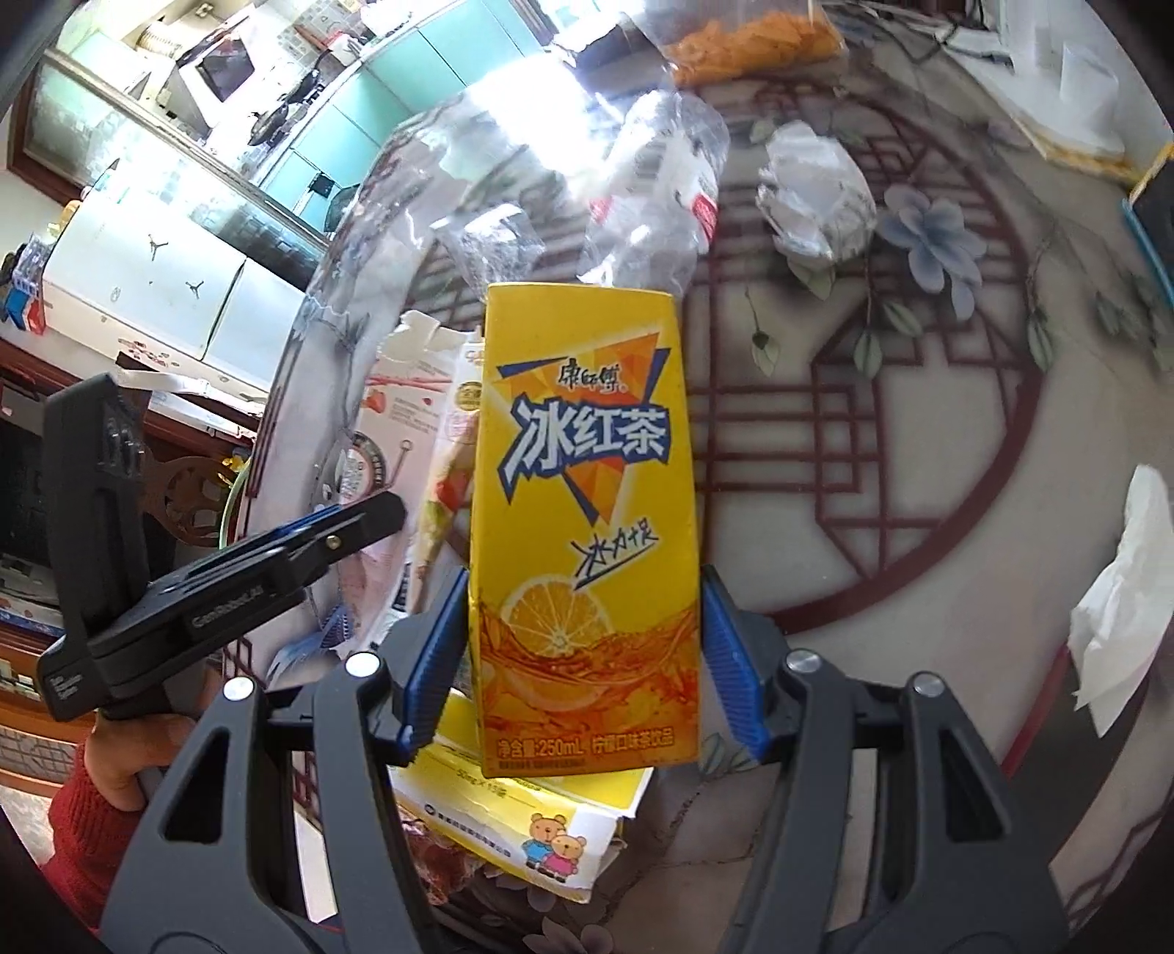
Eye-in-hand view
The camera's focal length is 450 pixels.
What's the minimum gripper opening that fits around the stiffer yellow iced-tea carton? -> 5.4 cm
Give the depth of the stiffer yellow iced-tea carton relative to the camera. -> 10.2 cm
